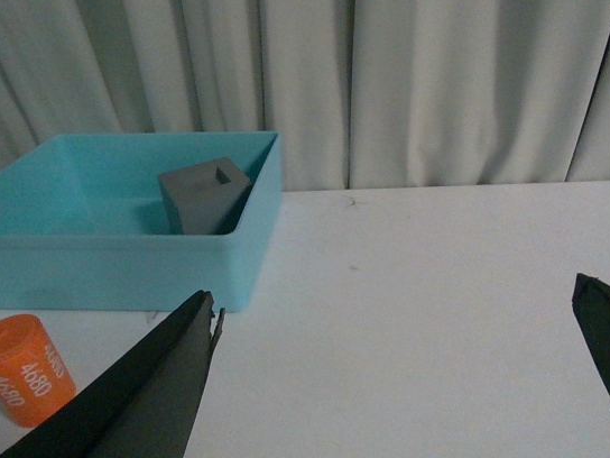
**move needed by the fingertips to reach the cylinder @ (24, 369), gripper frame
Round it. Say it as you would aloud.**
left by twenty-four centimetres, down by twenty-one centimetres, forward by fourteen centimetres

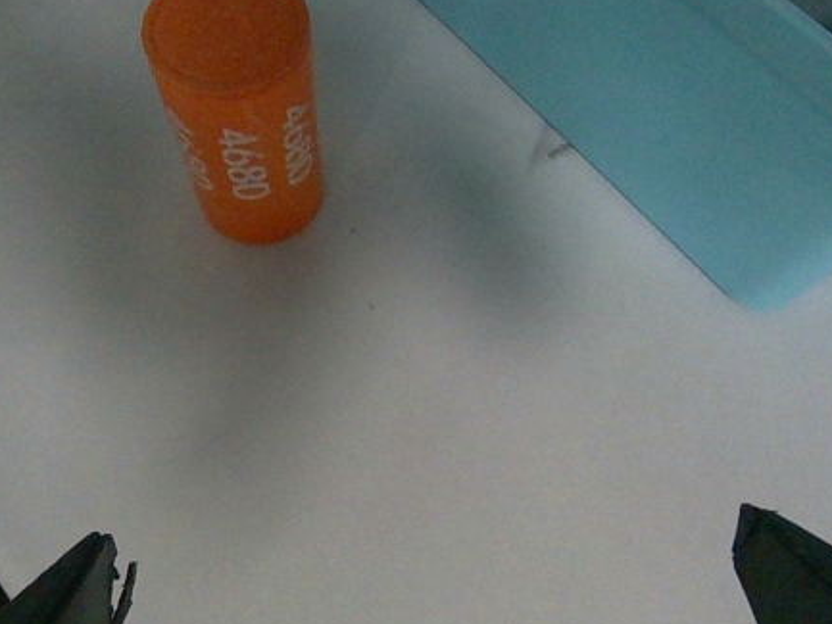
**move needed by the fingertips to reach the cylinder, gripper frame
Round it. Say it as you would aloud.**
left by three centimetres, up by three centimetres, forward by thirteen centimetres

